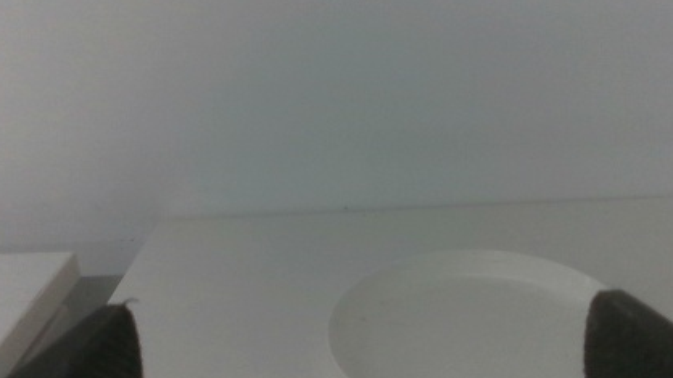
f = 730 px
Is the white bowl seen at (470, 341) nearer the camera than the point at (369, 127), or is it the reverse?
white bowl seen at (470, 341)
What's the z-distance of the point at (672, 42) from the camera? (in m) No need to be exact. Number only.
0.59
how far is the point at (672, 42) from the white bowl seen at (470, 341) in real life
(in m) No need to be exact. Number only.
0.31
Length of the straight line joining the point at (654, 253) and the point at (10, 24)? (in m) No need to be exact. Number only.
0.54
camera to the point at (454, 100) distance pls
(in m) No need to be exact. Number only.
0.61
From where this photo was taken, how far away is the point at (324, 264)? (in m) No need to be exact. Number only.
0.57
